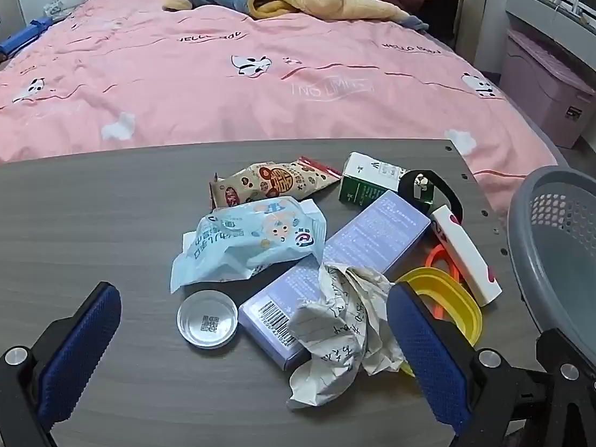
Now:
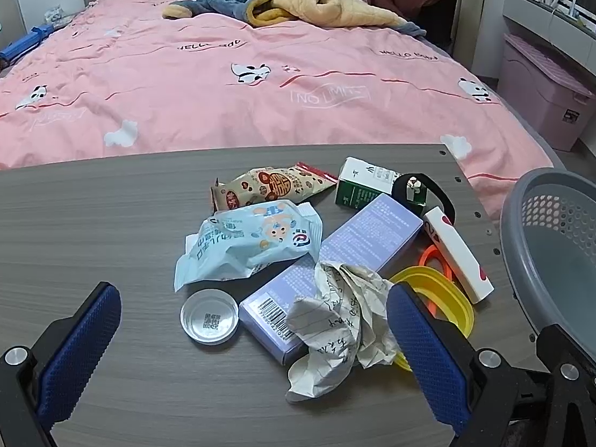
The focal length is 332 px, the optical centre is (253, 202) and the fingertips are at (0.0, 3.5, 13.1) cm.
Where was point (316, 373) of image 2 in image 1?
[319, 381]
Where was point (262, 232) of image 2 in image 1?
[263, 230]
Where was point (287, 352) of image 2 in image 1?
[289, 359]
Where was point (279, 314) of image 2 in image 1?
[280, 318]
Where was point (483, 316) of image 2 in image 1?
[491, 319]
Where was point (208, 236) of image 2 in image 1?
[206, 234]
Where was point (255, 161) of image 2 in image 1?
[256, 155]
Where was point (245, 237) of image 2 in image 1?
[245, 236]
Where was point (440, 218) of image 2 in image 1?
[448, 217]
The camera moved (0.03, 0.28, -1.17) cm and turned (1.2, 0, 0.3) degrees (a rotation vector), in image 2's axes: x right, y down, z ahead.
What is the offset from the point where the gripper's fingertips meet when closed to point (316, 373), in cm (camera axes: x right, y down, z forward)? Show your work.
In image 1: (319, 381)
Lens distortion: too large to triangulate
Depth ≈ 16.8 cm
Right of the camera ≈ 3.6 cm
Down from the camera ≈ 9.7 cm
From the fingertips = (right, down, depth) - fingertips = (3.6, 9.7, 16.8) - (0.0, 3.5, 13.1) = (3.6, 6.2, 3.7) cm
If I closed now, would that point be between the fingertips? no
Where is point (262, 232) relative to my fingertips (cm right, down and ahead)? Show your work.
In image 1: (263, 230)
Lens distortion: small
Without the rotation = (263, 230) rotated by (-1.2, 0, -0.3) degrees = (263, 237)
Parallax in y = 237 - 232 = 5 px, too small to triangulate
Depth ≈ 23.4 cm
Right of the camera = (x - centre x) · depth / focal length = (262 - 253) · 23.4 / 332 = 0.6 cm
Down from the camera = (y - centre y) · depth / focal length = (232 - 202) · 23.4 / 332 = 2.1 cm
From the fingertips = (right, down, depth) - fingertips = (0.6, 2.1, 23.4) - (0.0, 3.5, 13.1) = (0.6, -1.4, 10.3) cm
If I closed now, would that point be between the fingertips? no
